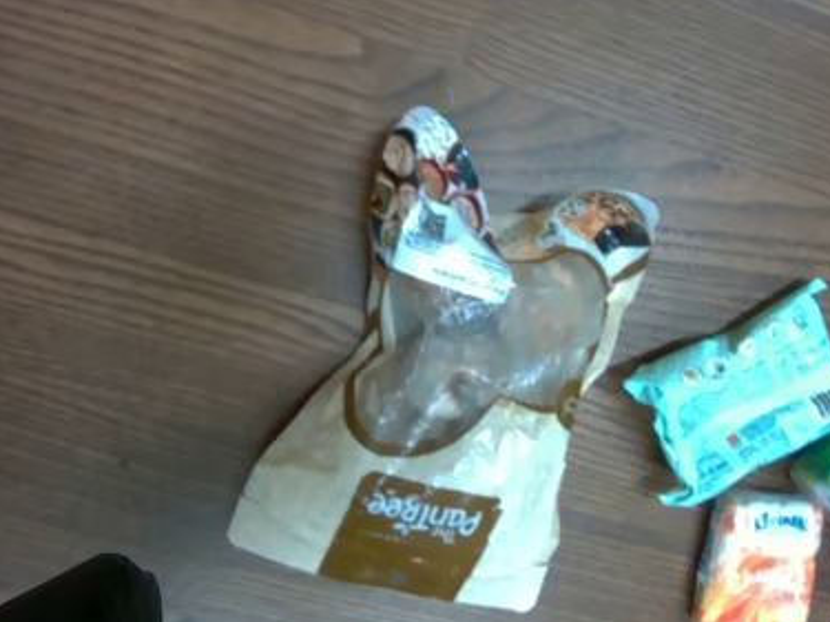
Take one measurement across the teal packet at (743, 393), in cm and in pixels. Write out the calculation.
Actual size ≈ 6.9 cm
Opposite edges: (715, 336), (777, 459)
Size in the image = √((777 - 715)² + (459 - 336)²) = 138 px
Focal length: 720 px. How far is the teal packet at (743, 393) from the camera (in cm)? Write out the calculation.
Depth = focal length · actual size / size in the image = 720 · 6.9 / 138 = 36.0 cm
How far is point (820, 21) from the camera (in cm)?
37.1
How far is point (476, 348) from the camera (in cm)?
31.3
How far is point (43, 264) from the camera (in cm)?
31.8
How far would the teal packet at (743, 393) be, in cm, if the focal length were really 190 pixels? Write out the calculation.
Depth = focal length · actual size / size in the image = 190 · 6.9 / 138 = 9.5 cm
